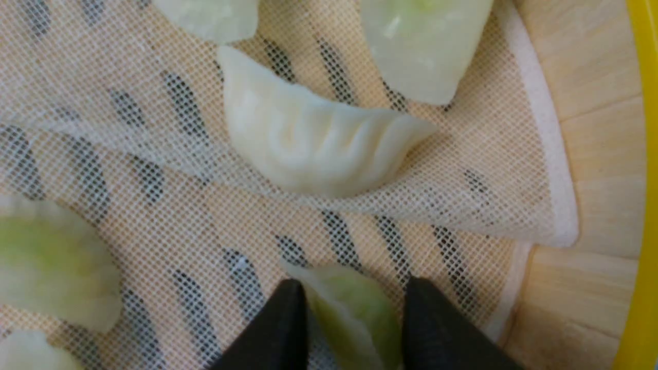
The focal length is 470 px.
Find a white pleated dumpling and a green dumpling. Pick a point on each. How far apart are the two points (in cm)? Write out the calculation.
White pleated dumpling: pixel (313, 143), depth ≈ 10.7 cm
Green dumpling: pixel (355, 311), depth ≈ 10.3 cm
Gap across the image ≈ 3.9 cm
Depth gap = 10.7 - 10.3 = 0.4 cm
Distance = √(gap across the image² + depth gap²) = √(3.9² + 0.4²) = 3.9 cm
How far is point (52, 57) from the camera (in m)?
0.11
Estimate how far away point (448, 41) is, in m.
0.11
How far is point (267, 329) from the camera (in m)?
0.09
